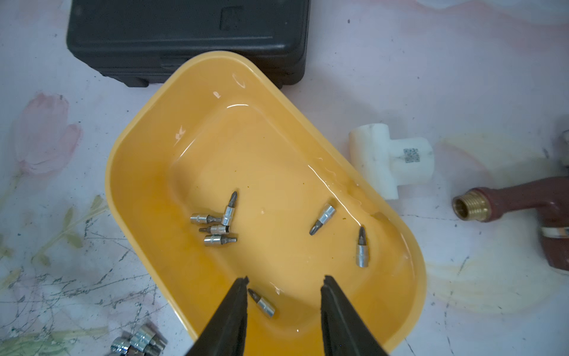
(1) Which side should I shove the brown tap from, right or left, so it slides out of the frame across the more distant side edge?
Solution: right
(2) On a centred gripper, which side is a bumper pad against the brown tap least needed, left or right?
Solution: left
